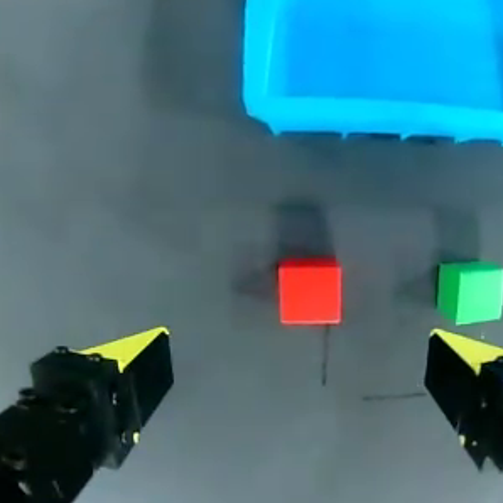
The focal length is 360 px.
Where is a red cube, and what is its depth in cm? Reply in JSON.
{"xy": [311, 289], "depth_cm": 17.1}
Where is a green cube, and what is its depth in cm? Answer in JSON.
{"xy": [471, 292], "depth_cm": 16.8}
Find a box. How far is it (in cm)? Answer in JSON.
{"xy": [434, 115], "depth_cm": 12.6}
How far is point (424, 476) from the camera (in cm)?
19.8
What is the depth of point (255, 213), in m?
0.196
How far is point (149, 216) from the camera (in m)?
0.196
